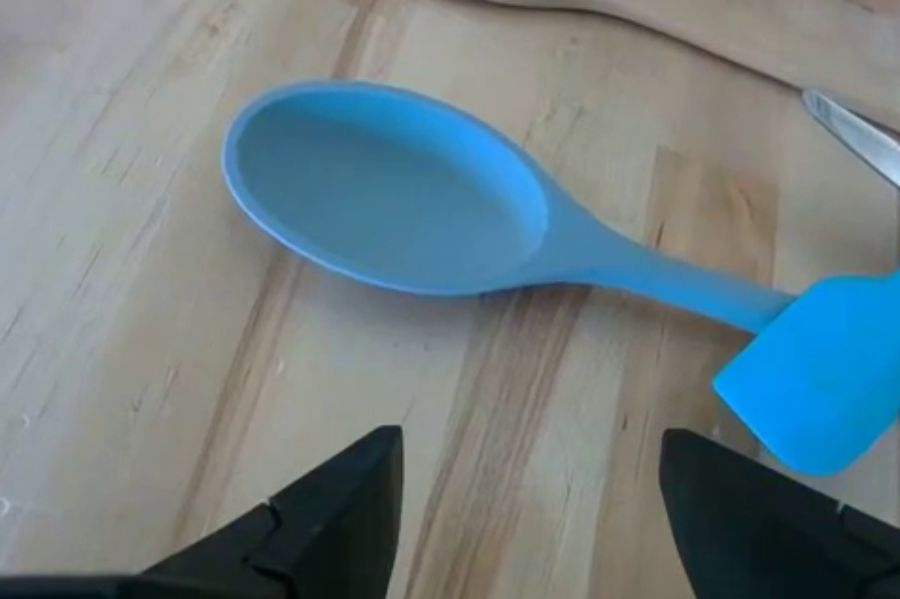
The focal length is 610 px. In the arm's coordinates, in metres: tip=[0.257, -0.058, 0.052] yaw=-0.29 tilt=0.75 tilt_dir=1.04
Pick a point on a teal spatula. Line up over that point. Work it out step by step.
Teal spatula: at (825, 369)
Spot straight below the gripper: (479, 490)
Gap right in the image ≈ 0.083 m
Gap up in the image ≈ 0.028 m
Image right, in the arm's axes = (cos(yaw), sin(yaw)) = (cos(-0.29), sin(-0.29)) = (0.958, -0.286)
Image up, in the arm's axes = (-sin(yaw), cos(yaw)) = (0.286, 0.958)
Move = gap right · image right + gap up · image up = 0.083 · (0.958, -0.286) + 0.028 · (0.286, 0.958) = (0.088, 0.003) m
Goal = tip + move = (0.257, -0.058) + (0.088, 0.003) = (0.345, -0.055) m
Distance to move = √(0.088² + 0.003²) = 0.088 m
Lined up already (within 0.02 m)? 0.088 ≥ 0.02, so no
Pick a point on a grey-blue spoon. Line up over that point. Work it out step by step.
Grey-blue spoon: at (435, 199)
Spot straight below the gripper: (479, 490)
Gap right in the image ≈ -0.016 m
Gap up in the image ≈ 0.071 m
Image right, in the arm's axes = (cos(yaw), sin(yaw)) = (cos(-0.29), sin(-0.29)) = (0.958, -0.286)
Image up, in the arm's axes = (-sin(yaw), cos(yaw)) = (0.286, 0.958)
Move = gap right · image right + gap up · image up = -0.016 · (0.958, -0.286) + 0.071 · (0.286, 0.958) = (0.005, 0.073) m
Goal = tip + move = (0.257, -0.058) + (0.005, 0.073) = (0.262, 0.015) m
Distance to move = √(0.005² + 0.073²) = 0.073 m
Lined up already (within 0.02 m)? 0.073 ≥ 0.02, so no
